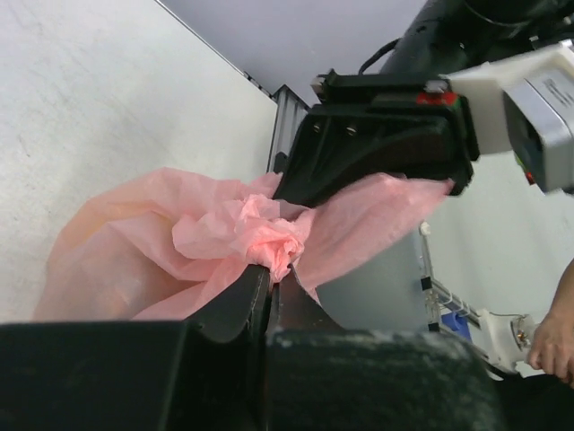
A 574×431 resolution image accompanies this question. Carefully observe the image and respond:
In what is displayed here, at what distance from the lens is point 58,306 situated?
0.302m

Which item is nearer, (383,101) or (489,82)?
(489,82)

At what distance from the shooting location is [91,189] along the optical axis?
38.8 cm

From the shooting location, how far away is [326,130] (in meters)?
0.217

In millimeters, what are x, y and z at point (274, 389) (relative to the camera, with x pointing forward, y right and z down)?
(30, -1, 15)

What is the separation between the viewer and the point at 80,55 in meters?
0.448

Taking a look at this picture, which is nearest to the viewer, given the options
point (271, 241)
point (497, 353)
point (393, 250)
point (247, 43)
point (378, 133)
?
point (271, 241)

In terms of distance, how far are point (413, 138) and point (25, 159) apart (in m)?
0.372

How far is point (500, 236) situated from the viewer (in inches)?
56.70

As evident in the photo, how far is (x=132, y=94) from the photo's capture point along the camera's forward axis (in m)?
0.481

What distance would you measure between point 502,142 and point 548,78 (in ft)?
0.127

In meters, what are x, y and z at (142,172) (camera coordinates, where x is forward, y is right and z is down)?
(0.442, -0.180, -0.059)

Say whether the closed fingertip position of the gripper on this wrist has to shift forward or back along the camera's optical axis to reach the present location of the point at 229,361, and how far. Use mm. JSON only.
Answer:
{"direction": "back", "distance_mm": 101}

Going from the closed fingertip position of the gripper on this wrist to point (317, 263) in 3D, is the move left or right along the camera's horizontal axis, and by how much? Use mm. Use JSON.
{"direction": "right", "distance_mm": 23}

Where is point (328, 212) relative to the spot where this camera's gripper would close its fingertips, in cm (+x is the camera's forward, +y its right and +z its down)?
(5.7, 3.0, -2.1)

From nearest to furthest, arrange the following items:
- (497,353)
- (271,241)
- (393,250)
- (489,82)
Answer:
(271,241)
(489,82)
(393,250)
(497,353)

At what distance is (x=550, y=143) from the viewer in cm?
13.7

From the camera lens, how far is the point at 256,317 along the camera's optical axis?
3.24 inches

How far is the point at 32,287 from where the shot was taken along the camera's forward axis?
313 millimetres

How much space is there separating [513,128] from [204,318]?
16.5cm

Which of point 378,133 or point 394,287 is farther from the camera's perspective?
point 394,287

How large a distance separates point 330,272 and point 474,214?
151.5 centimetres

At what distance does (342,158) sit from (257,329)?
6.00 inches

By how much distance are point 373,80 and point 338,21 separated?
0.549 meters

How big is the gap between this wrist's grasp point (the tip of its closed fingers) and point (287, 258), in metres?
0.020

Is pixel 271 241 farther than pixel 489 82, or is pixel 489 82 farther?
pixel 489 82

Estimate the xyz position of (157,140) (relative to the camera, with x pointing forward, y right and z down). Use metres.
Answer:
(0.480, -0.174, -0.108)
